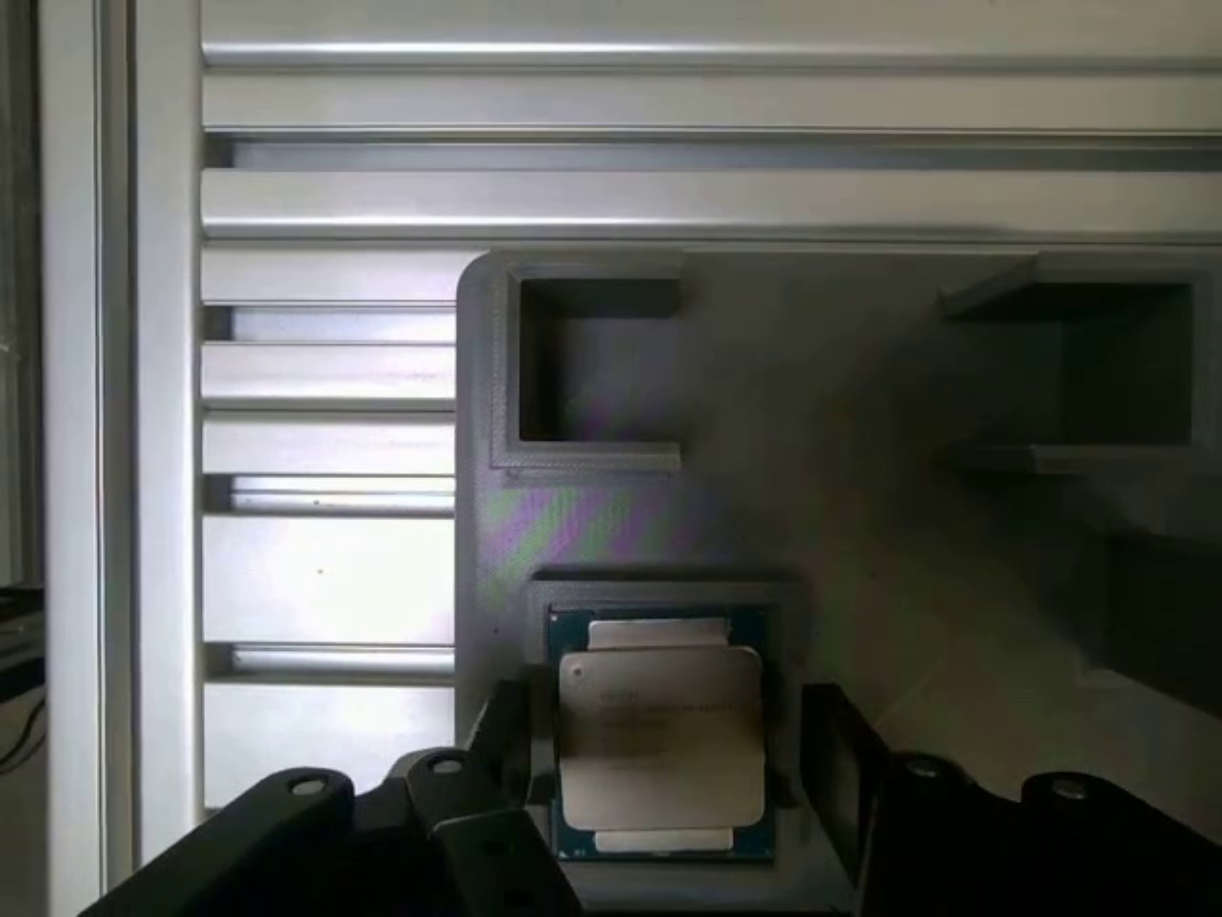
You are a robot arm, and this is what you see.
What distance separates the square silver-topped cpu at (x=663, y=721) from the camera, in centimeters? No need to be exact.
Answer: 15 cm.
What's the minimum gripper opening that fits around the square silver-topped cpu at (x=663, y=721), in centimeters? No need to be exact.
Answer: 4 cm.
